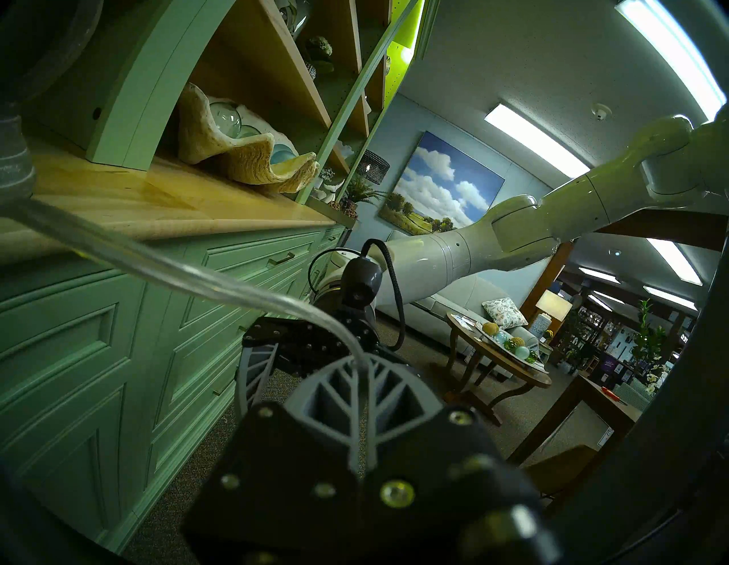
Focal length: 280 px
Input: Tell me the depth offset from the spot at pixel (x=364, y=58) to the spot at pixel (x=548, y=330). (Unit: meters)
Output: 2.403 m.
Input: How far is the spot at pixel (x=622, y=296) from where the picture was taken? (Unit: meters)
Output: 4.392 m.
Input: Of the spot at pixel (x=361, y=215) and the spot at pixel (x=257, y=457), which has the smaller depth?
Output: The spot at pixel (x=257, y=457).
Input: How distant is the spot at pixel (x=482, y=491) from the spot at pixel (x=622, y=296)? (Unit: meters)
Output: 6.429 m.
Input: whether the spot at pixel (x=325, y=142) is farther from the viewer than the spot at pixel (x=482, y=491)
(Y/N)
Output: Y.
